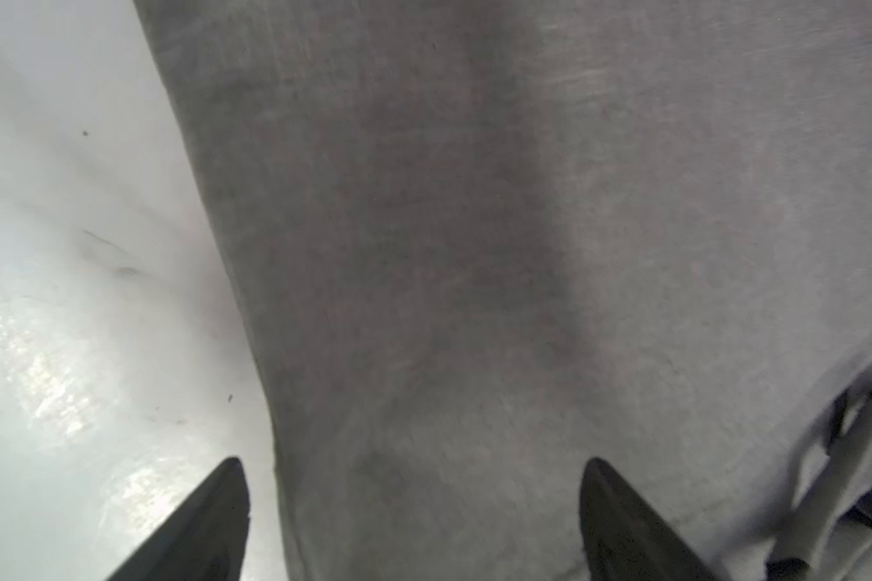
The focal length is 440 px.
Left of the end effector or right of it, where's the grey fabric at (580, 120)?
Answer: right
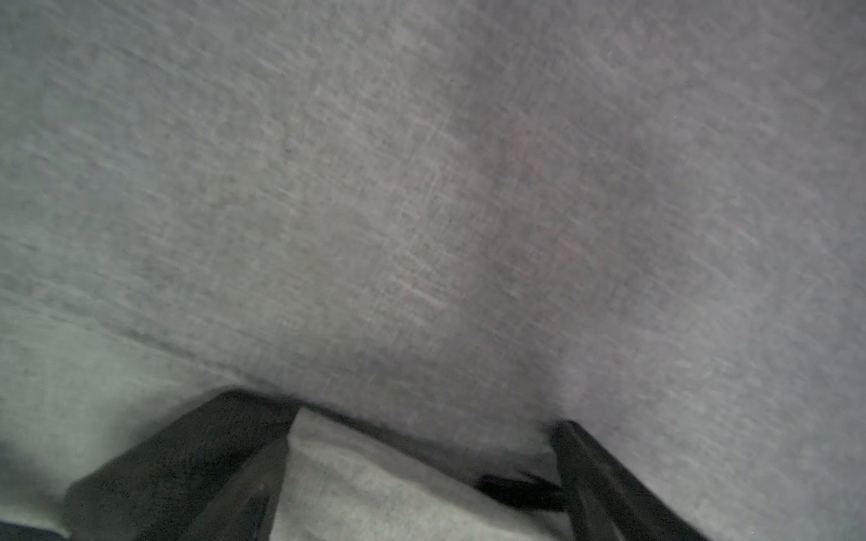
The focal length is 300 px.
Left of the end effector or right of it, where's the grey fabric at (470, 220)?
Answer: right
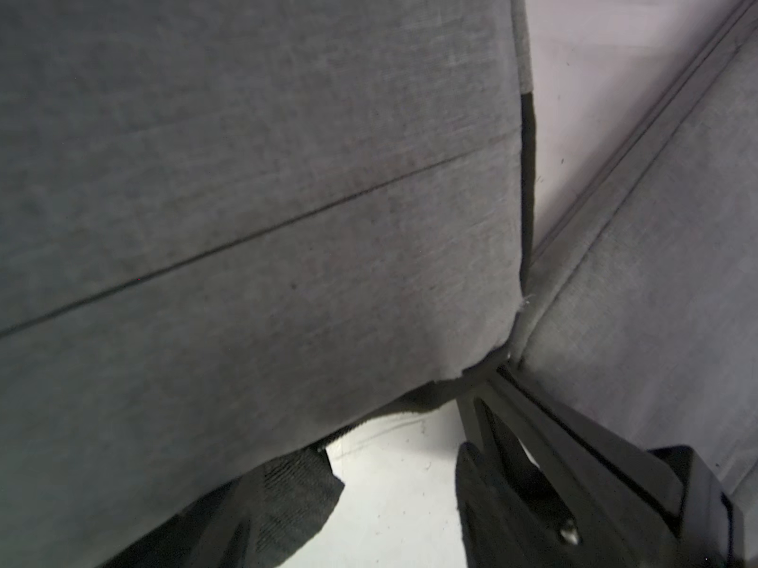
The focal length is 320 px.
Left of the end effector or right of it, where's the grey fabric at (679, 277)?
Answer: right
